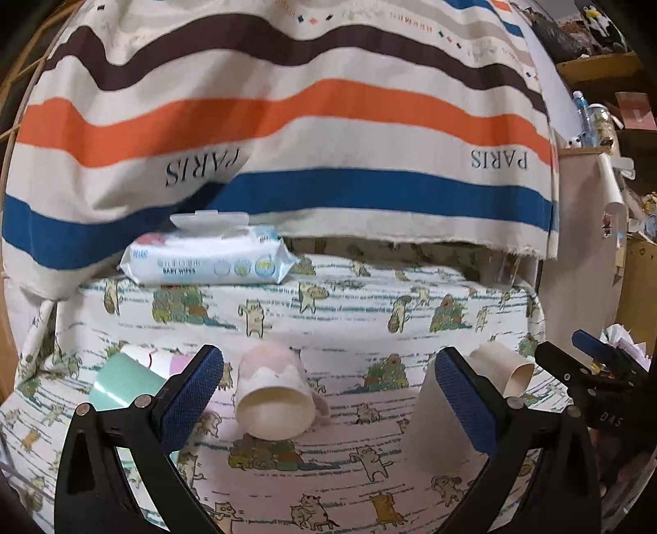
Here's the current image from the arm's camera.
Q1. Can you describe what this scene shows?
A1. Several cups lie on a pale cloth printed with small animals, with black gripper jaws reaching in from the lower edges. Behind them are a pack of wipes and a large striped cloth with the word PARIS on it. Shelves with assorted items are visible on the right.

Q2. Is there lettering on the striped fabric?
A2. Yes, it says PARIS.

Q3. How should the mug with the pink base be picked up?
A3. Grip it gently around its body or by its handle, since it may be breakable.

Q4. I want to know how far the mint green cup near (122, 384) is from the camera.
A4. About 14 cm.

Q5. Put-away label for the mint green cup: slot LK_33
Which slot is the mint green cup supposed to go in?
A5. The mint green cup should go in slot LK_33.

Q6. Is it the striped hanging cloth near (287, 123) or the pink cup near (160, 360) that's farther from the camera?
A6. The striped hanging cloth.

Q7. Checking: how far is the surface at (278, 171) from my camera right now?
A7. About 32 cm.

